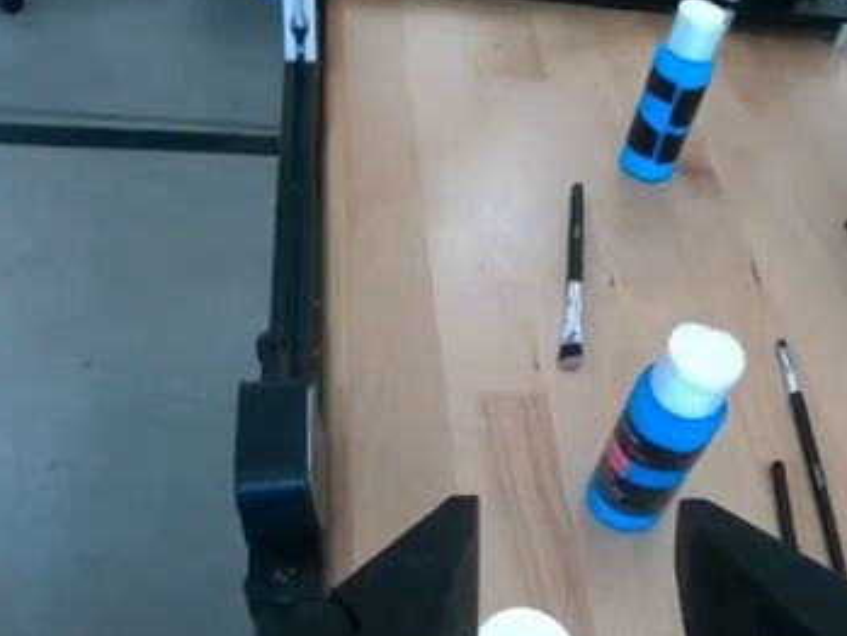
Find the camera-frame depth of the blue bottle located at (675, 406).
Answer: I'd say 27.0 centimeters.
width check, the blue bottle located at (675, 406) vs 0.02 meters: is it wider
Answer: Yes.
